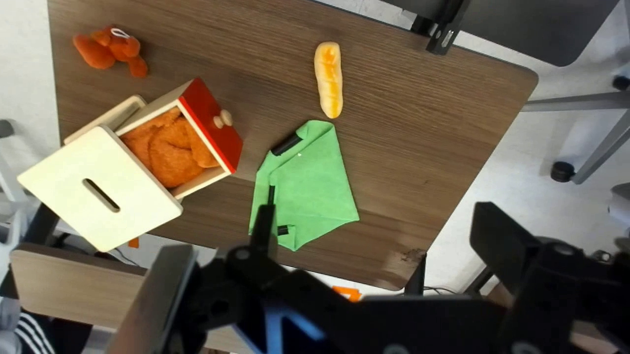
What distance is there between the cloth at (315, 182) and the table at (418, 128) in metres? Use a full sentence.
The cloth at (315, 182) and the table at (418, 128) sit about 0.177 metres from each other.
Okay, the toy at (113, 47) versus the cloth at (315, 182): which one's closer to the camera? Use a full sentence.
Checking the toy at (113, 47) against the cloth at (315, 182), the one with less depth is the toy.
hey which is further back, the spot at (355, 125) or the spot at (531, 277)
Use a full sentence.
Out of the spot at (355, 125) and the spot at (531, 277), the one further from the camera is the spot at (355, 125).
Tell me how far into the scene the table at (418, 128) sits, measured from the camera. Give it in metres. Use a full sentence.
The estimated depth of the table at (418, 128) from the camera is 0.522 metres.
